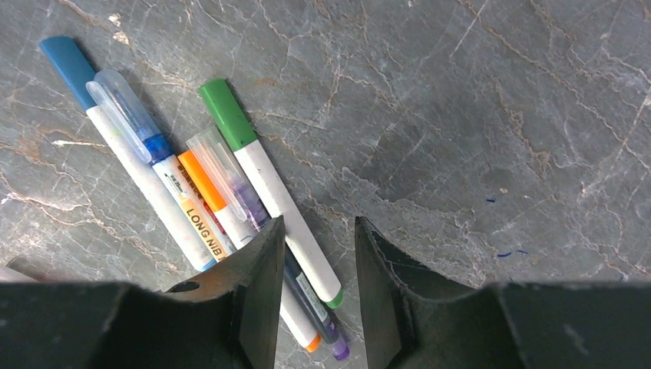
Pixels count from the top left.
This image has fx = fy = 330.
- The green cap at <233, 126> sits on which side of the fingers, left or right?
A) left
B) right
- A) left
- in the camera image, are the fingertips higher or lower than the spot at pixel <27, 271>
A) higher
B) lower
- A) higher
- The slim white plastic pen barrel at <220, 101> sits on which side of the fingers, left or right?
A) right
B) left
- B) left
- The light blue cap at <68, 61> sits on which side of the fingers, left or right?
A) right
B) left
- B) left
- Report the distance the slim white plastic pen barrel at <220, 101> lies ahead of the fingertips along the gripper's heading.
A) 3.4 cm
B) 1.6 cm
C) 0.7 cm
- A) 3.4 cm
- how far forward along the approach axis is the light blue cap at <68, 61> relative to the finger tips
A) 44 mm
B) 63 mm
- A) 44 mm
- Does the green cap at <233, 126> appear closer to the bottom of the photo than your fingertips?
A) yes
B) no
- B) no
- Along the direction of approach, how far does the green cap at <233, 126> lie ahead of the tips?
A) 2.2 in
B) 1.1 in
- B) 1.1 in
